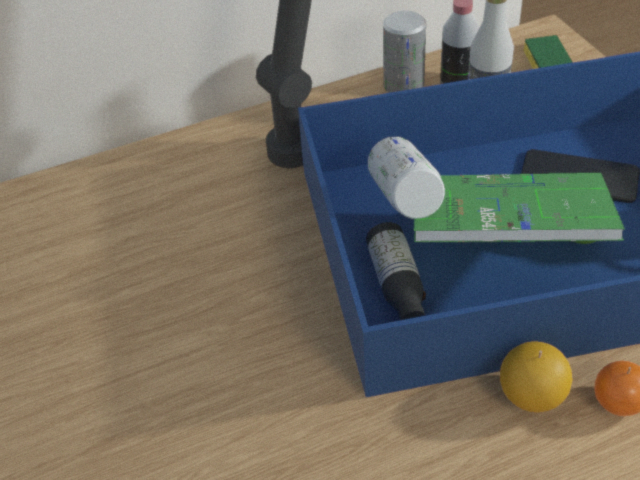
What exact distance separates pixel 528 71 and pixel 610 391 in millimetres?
489

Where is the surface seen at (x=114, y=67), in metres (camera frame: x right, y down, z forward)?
(-0.327, -0.275, 1.391)

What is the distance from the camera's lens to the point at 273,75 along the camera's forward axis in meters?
1.193

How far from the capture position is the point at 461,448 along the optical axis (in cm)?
95.0

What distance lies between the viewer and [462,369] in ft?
3.279

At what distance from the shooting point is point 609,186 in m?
1.207

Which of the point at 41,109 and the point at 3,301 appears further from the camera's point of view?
the point at 41,109

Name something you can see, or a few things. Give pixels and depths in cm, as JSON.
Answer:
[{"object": "sponge", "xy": [546, 51], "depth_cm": 141.9}]

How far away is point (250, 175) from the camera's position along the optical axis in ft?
4.217

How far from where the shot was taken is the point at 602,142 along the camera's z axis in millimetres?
1285

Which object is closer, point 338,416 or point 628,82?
point 338,416

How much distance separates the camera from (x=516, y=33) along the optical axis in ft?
4.932

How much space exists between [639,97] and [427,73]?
0.335 metres

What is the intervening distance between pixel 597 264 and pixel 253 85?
0.689m

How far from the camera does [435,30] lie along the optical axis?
1606 mm

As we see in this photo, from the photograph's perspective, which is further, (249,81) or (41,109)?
(249,81)

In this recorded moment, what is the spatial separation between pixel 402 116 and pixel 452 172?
0.362 ft

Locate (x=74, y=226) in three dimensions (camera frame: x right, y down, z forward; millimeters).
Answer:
(-346, -19, 1232)
